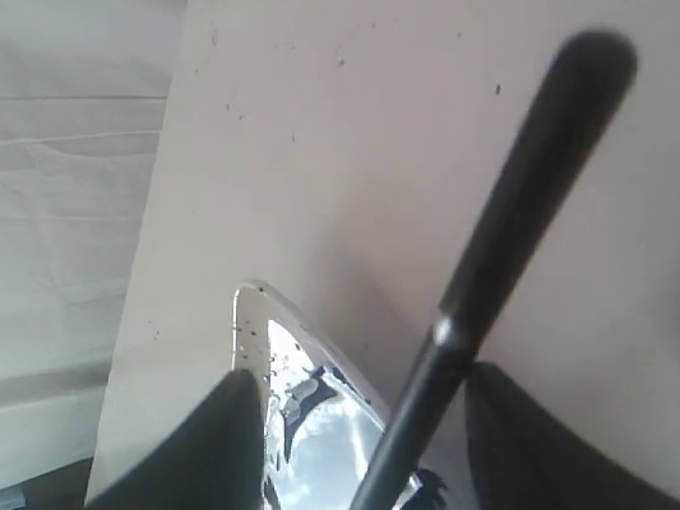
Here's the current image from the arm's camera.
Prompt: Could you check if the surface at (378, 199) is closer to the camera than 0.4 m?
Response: yes

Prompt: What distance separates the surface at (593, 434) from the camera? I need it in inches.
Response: 5.9 in

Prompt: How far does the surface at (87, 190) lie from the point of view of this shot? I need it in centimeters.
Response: 63.9 cm

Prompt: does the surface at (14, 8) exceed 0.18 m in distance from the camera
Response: yes

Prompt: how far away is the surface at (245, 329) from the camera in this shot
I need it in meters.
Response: 0.293 m

